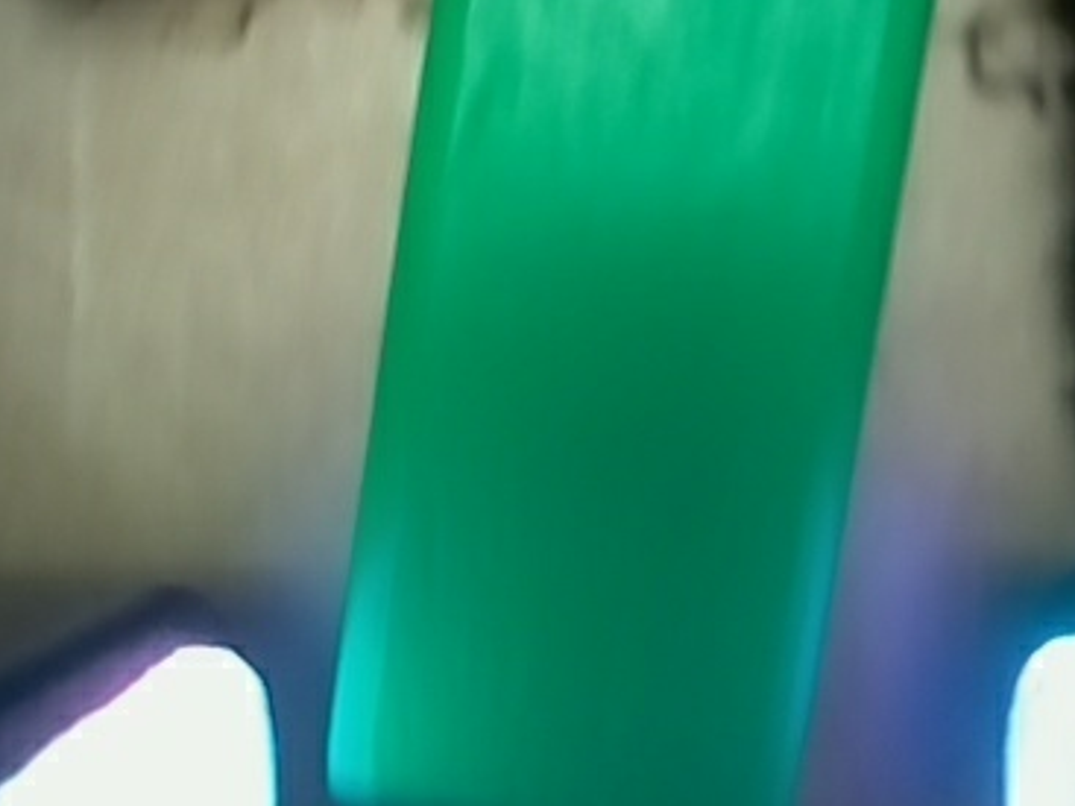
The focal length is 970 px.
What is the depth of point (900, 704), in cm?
6.7
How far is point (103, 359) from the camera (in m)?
0.068
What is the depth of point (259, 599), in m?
0.067
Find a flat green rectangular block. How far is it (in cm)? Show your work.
Pixel: (645, 326)
Edge pixels: (393, 277), (873, 357)
Span in the image = √((873 − 393)² + (357 − 277)²) = 487 px
Real span ≈ 2.7 cm
Depth = focal length × real span / span in the image = 970 × 2.7 / 487 = 5.4 cm
